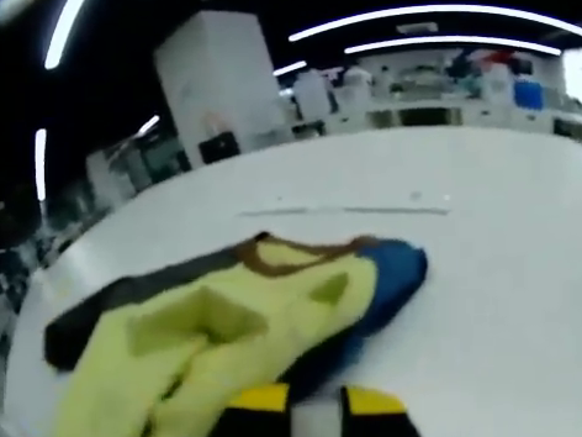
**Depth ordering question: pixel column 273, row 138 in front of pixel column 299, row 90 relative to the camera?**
No

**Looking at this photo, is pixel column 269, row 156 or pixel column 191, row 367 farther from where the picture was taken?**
Pixel column 269, row 156

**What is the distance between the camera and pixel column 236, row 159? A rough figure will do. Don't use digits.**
Forty-two inches

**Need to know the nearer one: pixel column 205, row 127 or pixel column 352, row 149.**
Pixel column 352, row 149

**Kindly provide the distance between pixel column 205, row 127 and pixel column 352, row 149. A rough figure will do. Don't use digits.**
Ninety-nine inches

